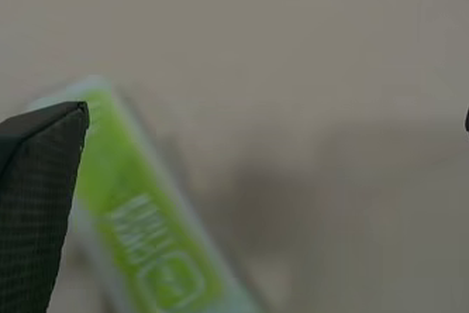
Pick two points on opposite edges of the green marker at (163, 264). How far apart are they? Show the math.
True size ≈ 2.6 cm
Edges: (108, 298), (210, 237)
Size in the image = √((210 − 108)² + (298 − 237)²) = 119 px
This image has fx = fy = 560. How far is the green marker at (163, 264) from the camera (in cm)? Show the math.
Depth = focal length × true size / size in the image = 560 × 2.6 / 119 = 12.2 cm
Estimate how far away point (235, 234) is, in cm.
13.4
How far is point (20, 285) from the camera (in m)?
0.072
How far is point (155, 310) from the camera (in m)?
0.119
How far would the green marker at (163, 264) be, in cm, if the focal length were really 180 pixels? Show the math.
Depth = focal length × true size / size in the image = 180 × 2.6 / 119 = 3.9 cm
